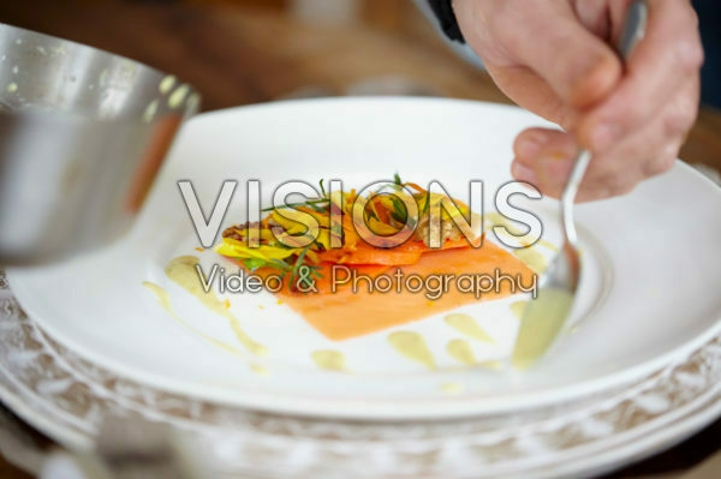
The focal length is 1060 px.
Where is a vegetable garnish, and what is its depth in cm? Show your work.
Position in the image: (345, 235)
Opposite edges: (215, 250), (470, 214)
Apparent size = √((470 - 215)² + (250 - 214)²) = 258 px
Actual size ≈ 10.6 cm
Depth = focal length · actual size / apparent size = 1060 · 10.6 / 258 = 43.6 cm
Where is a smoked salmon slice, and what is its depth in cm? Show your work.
Position in the image: (400, 301)
Opposite edges: (292, 309), (528, 268)
Apparent size = √((528 - 292)² + (309 - 268)²) = 240 px
Actual size ≈ 9.0 cm
Depth = focal length · actual size / apparent size = 1060 · 9.0 / 240 = 39.8 cm
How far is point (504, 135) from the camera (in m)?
0.510
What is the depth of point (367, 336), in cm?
37.5
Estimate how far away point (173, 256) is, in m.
0.424
